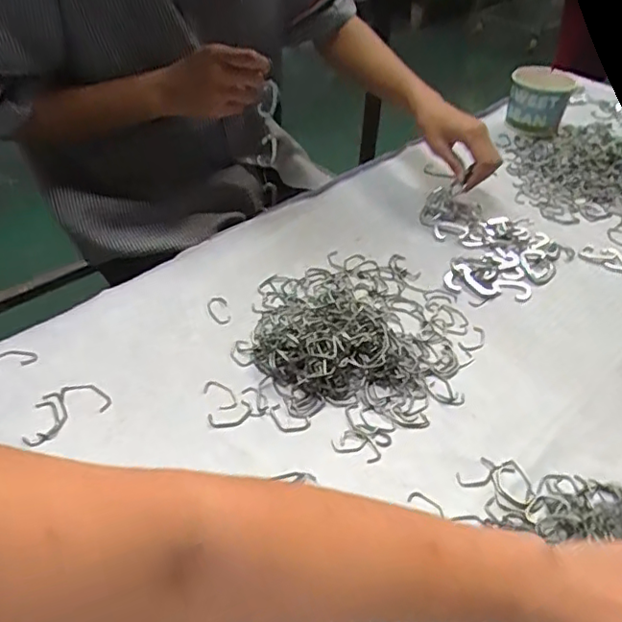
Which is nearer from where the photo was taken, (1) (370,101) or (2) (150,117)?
(2) (150,117)

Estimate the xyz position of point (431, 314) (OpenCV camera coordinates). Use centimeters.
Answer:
(11.6, 0.3, 55.8)

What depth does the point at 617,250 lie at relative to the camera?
0.65 meters

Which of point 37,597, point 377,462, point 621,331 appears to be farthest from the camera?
point 621,331

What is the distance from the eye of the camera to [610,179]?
0.75m

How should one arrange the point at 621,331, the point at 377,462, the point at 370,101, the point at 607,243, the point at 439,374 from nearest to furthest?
the point at 377,462, the point at 439,374, the point at 621,331, the point at 607,243, the point at 370,101

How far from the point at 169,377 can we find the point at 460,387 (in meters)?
0.25

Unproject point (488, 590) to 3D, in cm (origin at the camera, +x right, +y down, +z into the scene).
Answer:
(9.0, 14.2, 29.3)

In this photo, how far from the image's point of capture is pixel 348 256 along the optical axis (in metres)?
0.61

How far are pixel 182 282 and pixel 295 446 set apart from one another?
0.714ft

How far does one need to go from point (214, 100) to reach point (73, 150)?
31.0 cm

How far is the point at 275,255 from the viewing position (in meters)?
0.60

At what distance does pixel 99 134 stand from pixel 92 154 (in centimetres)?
7.9

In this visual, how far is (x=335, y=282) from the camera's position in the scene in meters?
0.58

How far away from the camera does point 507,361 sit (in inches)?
20.62

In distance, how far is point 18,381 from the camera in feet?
1.56

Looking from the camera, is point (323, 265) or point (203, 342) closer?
point (203, 342)

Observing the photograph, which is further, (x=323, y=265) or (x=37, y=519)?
(x=323, y=265)

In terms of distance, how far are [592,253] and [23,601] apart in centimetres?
62.8

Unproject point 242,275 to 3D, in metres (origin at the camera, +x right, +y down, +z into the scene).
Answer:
(-0.069, -0.036, 0.579)

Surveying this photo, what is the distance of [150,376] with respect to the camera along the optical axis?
0.48 metres

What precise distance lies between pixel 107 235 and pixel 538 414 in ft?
1.81

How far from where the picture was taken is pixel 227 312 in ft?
1.78
